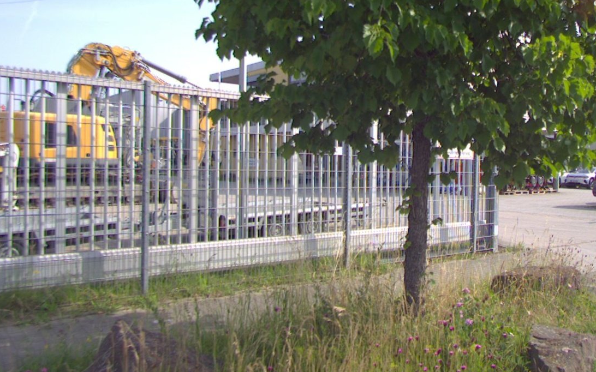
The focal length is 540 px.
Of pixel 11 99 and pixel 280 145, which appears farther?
pixel 11 99

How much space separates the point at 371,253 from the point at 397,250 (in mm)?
867

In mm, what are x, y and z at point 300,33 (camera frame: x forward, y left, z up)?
(2699, -17, 730)

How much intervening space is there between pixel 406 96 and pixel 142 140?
3.39 m

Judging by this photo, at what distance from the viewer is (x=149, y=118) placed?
18.0 ft

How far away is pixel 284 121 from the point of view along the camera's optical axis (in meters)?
3.27

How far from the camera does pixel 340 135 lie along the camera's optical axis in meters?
3.09

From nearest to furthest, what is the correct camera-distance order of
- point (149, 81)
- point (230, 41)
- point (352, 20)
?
point (352, 20) → point (230, 41) → point (149, 81)

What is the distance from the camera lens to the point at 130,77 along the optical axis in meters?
5.77

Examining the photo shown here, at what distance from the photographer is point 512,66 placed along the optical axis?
2950 mm

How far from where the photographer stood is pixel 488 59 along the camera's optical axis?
2802mm

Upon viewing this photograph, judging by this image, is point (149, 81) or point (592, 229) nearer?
point (149, 81)

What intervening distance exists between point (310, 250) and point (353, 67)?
4.31 metres

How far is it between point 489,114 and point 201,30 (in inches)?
74.2

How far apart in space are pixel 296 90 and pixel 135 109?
3301 millimetres

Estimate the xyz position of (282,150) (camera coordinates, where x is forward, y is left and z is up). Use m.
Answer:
(3.24, 0.08, 0.20)

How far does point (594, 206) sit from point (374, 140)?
1742 cm

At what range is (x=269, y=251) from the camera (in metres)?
6.58

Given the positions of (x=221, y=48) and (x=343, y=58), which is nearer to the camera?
(x=343, y=58)

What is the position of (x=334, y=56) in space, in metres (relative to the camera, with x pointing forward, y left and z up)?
(2.77, -0.19, 0.64)

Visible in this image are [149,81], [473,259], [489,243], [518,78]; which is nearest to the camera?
[518,78]

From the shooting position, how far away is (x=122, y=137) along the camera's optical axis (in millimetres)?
5756

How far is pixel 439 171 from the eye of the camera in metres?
3.74
